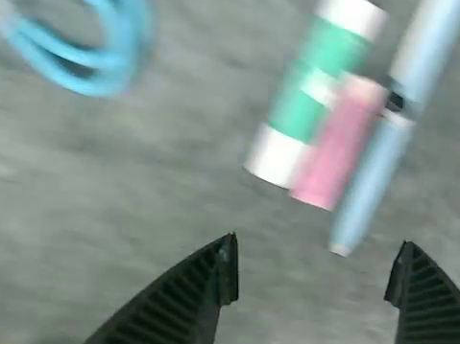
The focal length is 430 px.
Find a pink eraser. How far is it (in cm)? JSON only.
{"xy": [330, 160], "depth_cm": 18.8}
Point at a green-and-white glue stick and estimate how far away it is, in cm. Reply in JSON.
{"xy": [350, 23], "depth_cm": 17.0}
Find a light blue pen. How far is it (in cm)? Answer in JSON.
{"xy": [447, 2], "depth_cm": 18.1}
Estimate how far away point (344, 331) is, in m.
0.239
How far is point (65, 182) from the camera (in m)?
0.199
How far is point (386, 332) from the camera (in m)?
0.240
